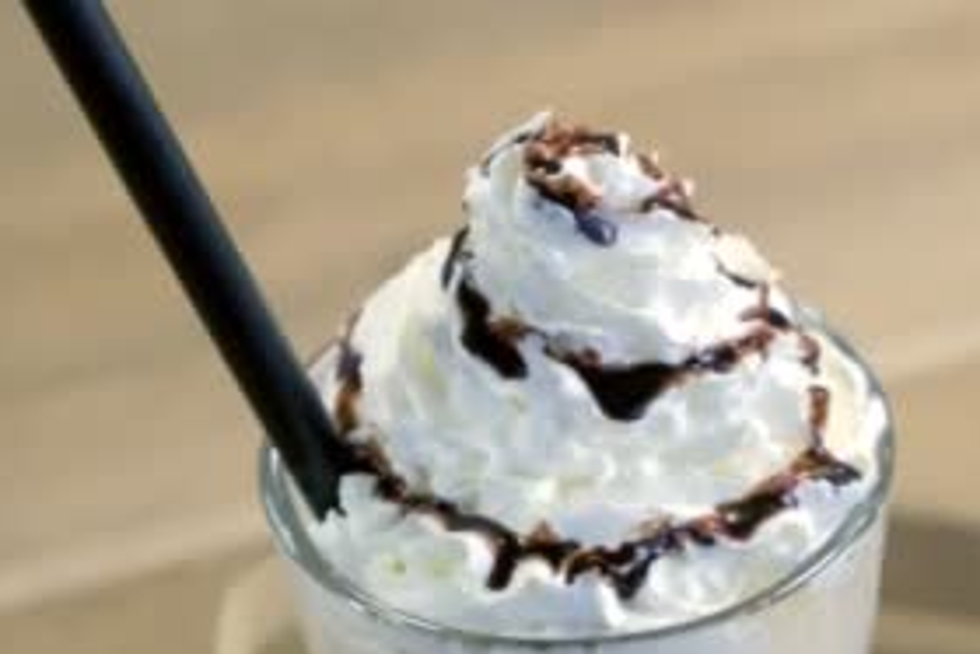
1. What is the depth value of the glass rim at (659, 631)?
0.475 m
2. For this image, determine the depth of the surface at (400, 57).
0.783 m
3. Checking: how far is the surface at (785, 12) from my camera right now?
0.793 m
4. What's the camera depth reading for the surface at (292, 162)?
0.752 m
